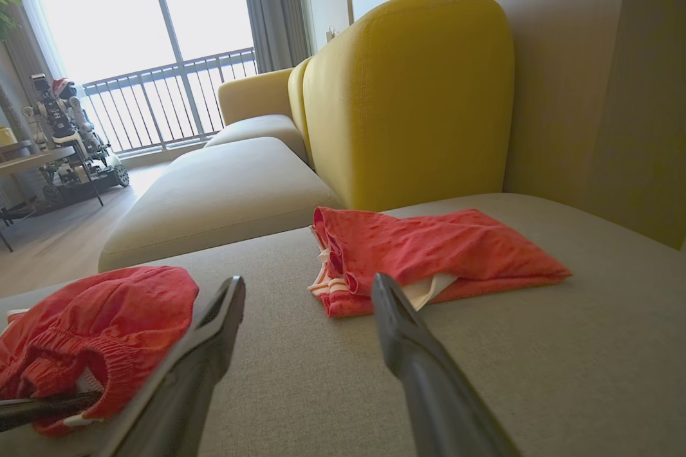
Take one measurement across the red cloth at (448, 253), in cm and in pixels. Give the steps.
True size ≈ 20.3 cm
Opposite edges: (325, 262), (538, 248)
Size in the image = √((538 − 325)² + (262 − 248)²) = 213 px
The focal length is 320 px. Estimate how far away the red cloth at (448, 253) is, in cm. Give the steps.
Depth = focal length × true size / size in the image = 320 × 20.3 / 213 = 30.5 cm
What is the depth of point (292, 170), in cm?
91.5
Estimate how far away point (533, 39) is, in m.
0.519
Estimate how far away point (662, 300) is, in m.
0.245
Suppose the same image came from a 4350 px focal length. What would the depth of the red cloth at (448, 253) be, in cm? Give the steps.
Depth = focal length × true size / size in the image = 4350 × 20.3 / 213 = 414.6 cm
